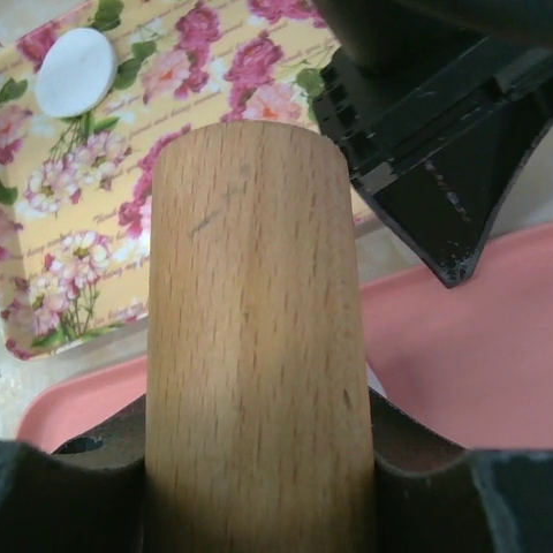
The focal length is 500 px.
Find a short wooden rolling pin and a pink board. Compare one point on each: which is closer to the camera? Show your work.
Short wooden rolling pin: at (258, 432), depth: about 6.3 cm
Pink board: at (540, 357), depth: about 20.9 cm
Depths: 6.3 < 20.9
Closer: short wooden rolling pin
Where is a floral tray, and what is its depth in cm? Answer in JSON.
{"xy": [221, 58], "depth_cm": 28.8}
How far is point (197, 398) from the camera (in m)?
0.066
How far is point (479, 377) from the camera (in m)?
0.214
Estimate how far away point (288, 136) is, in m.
0.075
